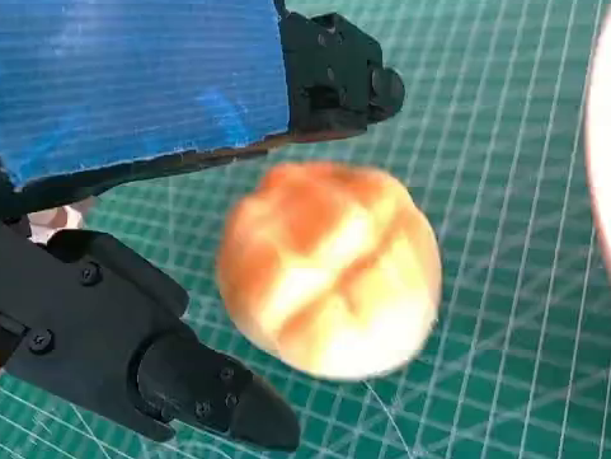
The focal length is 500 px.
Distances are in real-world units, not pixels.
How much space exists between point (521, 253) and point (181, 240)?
148 mm

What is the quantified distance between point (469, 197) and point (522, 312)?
4.9cm

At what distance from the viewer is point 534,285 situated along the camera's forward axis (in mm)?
170

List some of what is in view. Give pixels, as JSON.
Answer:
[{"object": "round bun", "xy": [332, 270]}]

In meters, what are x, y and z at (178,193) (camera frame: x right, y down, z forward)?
(-0.065, -0.018, 0.252)

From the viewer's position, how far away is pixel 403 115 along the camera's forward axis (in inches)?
8.86

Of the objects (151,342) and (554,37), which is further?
(554,37)

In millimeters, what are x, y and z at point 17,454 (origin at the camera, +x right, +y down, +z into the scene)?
(-125, 98, 209)

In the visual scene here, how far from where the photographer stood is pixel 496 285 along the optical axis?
17.4cm

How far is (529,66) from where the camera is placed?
0.702 ft

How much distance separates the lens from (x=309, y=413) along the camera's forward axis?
0.576 feet

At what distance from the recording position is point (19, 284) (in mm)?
74

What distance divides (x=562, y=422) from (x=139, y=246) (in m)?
0.191

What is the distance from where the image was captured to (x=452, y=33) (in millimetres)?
238

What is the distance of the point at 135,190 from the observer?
0.867 ft

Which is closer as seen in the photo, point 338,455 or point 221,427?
point 221,427

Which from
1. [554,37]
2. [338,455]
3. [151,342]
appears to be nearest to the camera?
[151,342]
